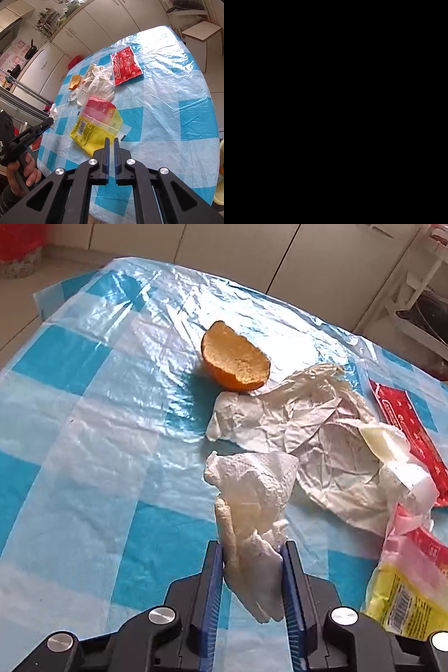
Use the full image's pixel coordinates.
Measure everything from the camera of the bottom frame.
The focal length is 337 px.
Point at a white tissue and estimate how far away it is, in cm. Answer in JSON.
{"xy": [253, 493], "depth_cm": 12.7}
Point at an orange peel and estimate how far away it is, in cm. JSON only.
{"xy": [235, 357], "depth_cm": 24.8}
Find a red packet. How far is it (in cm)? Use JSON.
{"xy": [419, 439], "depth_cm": 30.4}
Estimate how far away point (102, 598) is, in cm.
13.1
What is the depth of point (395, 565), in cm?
17.9
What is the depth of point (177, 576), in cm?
15.1
